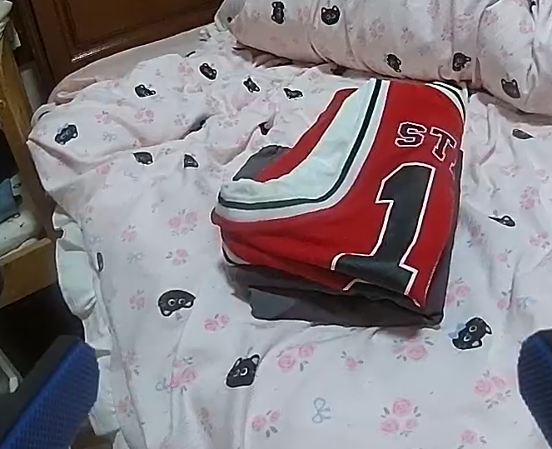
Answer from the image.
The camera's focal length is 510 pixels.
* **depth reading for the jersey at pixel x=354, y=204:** 15.7 inches.
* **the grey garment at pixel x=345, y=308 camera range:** 15.0 inches.
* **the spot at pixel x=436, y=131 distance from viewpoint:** 16.9 inches.
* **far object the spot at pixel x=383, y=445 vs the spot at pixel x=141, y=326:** The spot at pixel x=141, y=326.
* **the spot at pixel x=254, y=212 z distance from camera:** 15.8 inches.
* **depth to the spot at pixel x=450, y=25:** 24.0 inches.
